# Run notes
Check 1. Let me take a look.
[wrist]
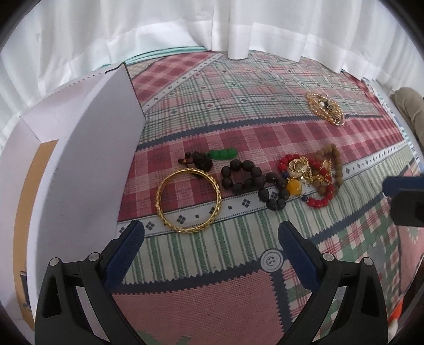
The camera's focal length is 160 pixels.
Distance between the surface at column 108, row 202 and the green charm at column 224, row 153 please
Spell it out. Thirteen centimetres.
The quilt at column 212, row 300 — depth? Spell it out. Twelve centimetres.
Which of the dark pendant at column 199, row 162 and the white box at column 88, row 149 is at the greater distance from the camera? The dark pendant.
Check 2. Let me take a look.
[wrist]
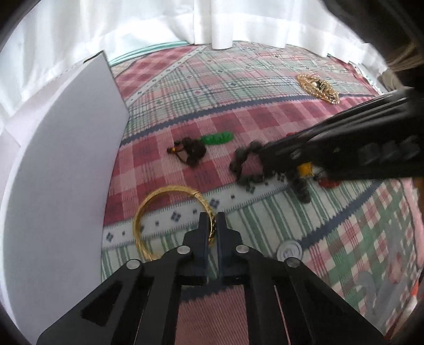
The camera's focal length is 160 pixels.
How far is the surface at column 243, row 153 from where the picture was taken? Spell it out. Fourteen centimetres.
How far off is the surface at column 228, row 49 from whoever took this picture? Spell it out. Twenty-eight centimetres.
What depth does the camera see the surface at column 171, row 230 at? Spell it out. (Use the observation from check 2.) Twelve centimetres.
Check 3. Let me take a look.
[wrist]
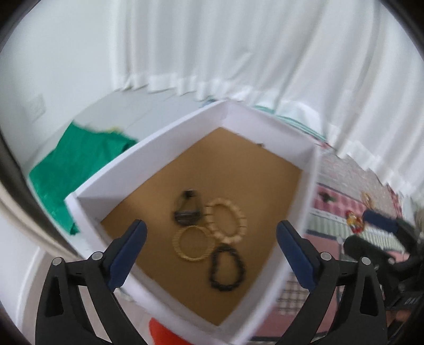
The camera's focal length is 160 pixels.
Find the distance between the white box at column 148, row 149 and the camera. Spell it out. Twenty-nine centimetres.
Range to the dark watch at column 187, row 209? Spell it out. Twenty-nine centimetres.
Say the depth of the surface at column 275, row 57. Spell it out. Forty-three centimetres.
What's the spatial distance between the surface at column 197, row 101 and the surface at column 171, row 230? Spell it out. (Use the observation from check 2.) Fifteen centimetres.
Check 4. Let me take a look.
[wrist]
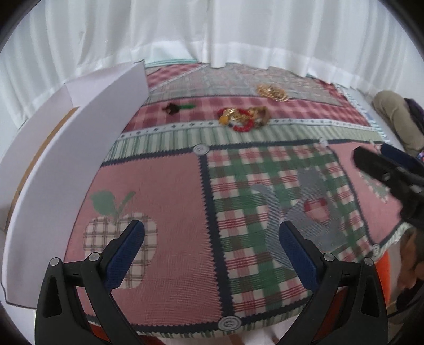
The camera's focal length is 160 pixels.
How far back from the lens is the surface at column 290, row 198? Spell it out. Twenty centimetres.
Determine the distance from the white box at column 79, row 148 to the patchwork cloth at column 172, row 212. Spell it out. Sixteen centimetres.
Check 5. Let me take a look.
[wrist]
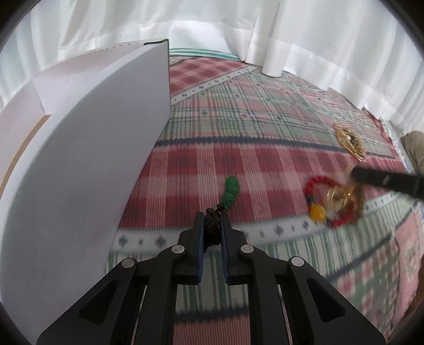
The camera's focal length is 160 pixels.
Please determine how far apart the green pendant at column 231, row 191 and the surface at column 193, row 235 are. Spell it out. Seven centimetres.
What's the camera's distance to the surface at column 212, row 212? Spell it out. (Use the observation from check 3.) Thirty centimetres.
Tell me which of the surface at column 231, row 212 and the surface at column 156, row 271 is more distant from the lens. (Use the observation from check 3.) The surface at column 231, row 212.
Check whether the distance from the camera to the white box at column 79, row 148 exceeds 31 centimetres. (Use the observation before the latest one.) No.
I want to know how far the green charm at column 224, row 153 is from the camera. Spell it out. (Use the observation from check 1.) Eighteen centimetres.
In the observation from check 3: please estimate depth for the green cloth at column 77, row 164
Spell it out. Thirty-one centimetres.
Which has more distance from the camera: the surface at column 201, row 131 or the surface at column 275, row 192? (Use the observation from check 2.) The surface at column 201, row 131.
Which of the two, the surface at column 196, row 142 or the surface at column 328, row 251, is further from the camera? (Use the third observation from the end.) The surface at column 196, row 142.
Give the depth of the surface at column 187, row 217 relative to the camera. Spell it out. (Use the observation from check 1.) Fifteen centimetres.
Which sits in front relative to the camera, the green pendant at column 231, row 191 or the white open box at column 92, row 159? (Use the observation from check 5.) The white open box.
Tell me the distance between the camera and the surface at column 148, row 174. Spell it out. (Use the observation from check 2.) Fourteen centimetres.
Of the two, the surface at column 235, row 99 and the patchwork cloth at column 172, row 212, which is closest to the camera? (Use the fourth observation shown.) The patchwork cloth at column 172, row 212.
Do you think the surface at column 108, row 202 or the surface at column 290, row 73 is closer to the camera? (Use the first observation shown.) The surface at column 108, row 202.
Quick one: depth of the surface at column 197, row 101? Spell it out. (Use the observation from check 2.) Nineteen centimetres.
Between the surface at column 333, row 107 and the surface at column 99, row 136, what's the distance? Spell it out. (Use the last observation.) Forty-two centimetres.
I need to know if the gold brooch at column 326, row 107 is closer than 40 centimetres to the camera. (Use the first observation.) Yes.
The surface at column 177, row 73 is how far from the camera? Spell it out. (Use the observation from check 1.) Twenty-seven centimetres.
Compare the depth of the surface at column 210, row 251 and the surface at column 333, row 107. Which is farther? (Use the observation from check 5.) The surface at column 333, row 107.
